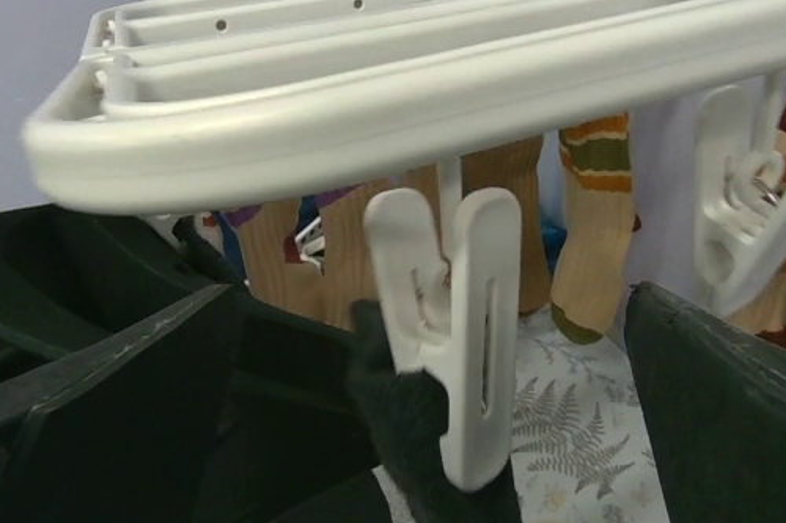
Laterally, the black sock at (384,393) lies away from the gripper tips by 1.1 cm left.
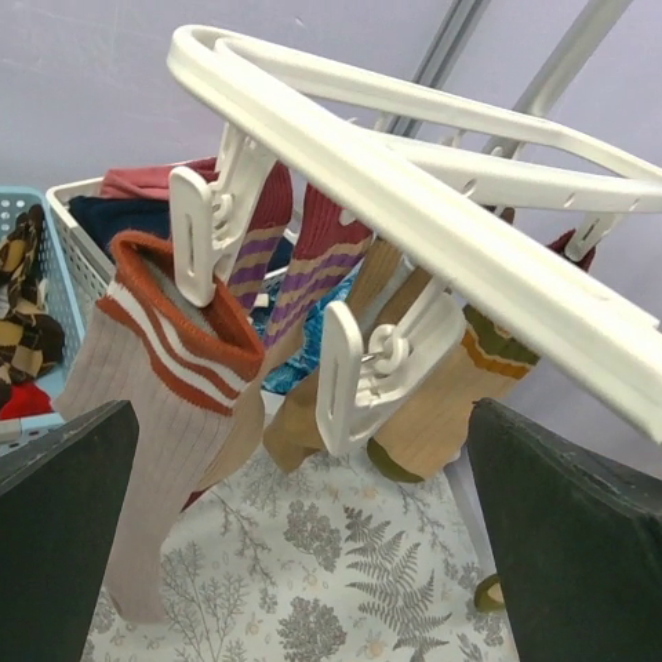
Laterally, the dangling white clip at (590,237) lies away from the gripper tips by 19.5 cm right.
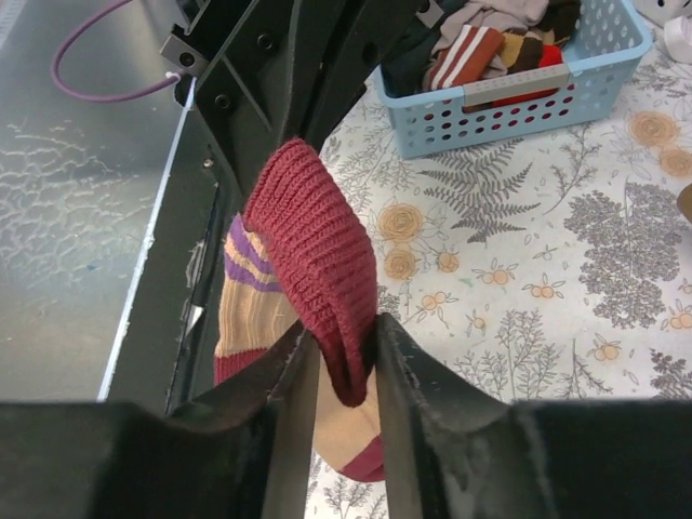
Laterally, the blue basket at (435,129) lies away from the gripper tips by 7.5 cm right.
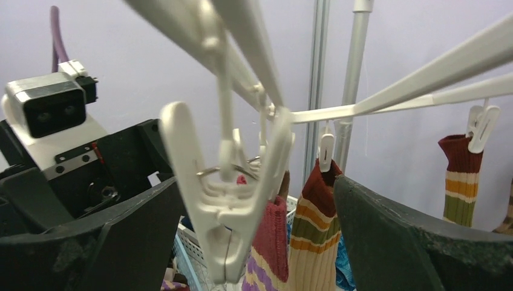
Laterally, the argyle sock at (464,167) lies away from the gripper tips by 15.2 cm right.
